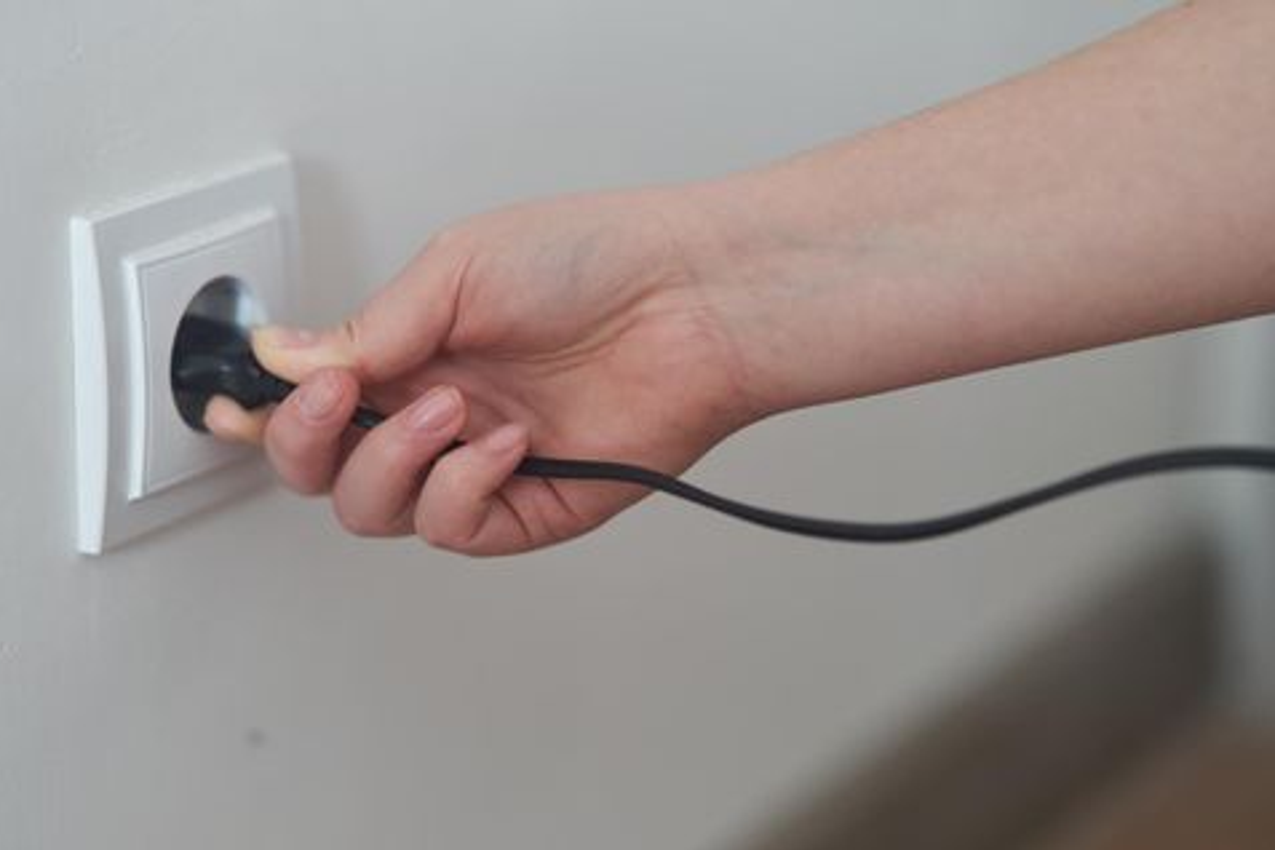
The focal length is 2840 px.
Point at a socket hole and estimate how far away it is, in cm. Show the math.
Location: (209, 338)
Edge pixels: (180, 415), (239, 279)
Size in pixels = √((239 − 180)² + (415 − 279)²) = 148 px
Actual size ≈ 3.7 cm
Distance = focal length × actual size ÷ size in pixels = 2840 × 3.7 ÷ 148 = 71.0 cm
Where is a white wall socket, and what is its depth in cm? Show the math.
Location: (140, 340)
Edge pixels: (105, 549), (215, 177)
Size in pixels = √((215 − 105)² + (549 − 177)²) = 388 px
Actual size ≈ 9.4 cm
Distance = focal length × actual size ÷ size in pixels = 2840 × 9.4 ÷ 388 = 68.8 cm
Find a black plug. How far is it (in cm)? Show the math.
Location: (217, 370)
Edge pixels: (175, 346), (281, 399)
Size in pixels = √((281 − 175)² + (399 − 346)²) = 119 px
Actual size ≈ 3.0 cm
Distance = focal length × actual size ÷ size in pixels = 2840 × 3.0 ÷ 119 = 71.6 cm
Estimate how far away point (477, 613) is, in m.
0.831
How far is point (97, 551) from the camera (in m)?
0.694
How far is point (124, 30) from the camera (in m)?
0.674
